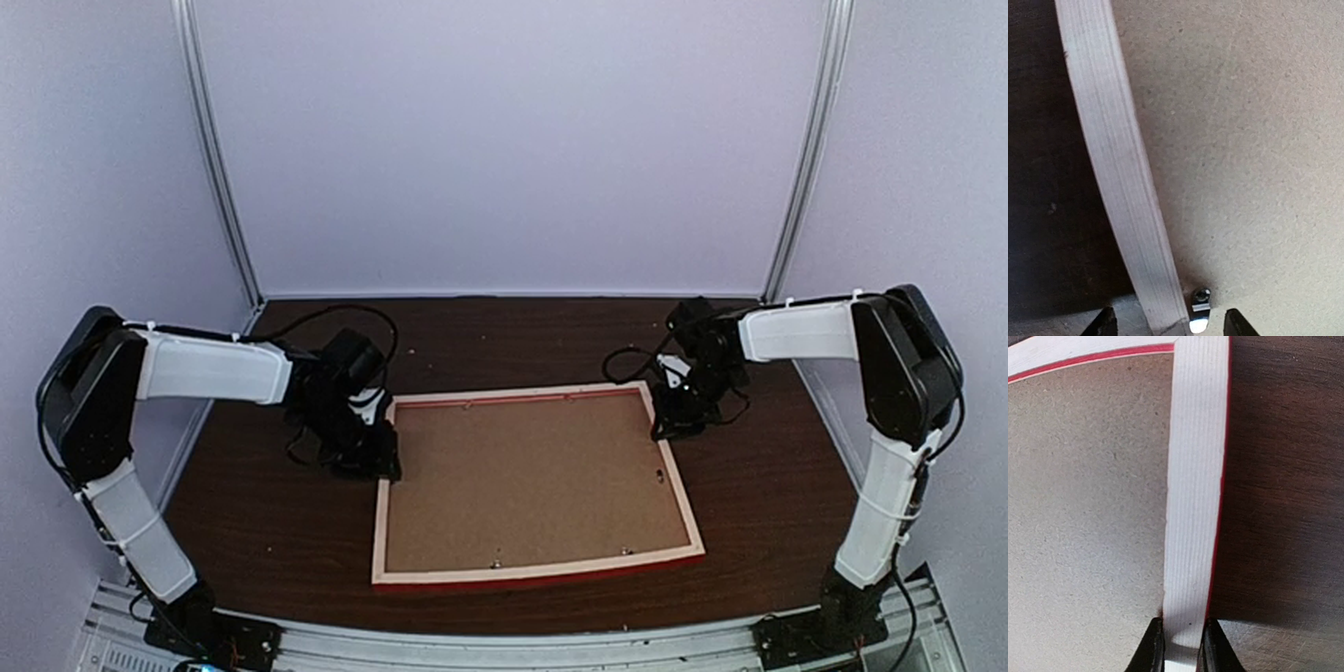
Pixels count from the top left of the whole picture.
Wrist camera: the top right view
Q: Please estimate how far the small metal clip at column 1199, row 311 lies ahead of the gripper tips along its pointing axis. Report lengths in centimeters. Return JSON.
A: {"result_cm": 0.9}
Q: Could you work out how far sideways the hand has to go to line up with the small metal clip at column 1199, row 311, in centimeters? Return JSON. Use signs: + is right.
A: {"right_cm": 1.3}
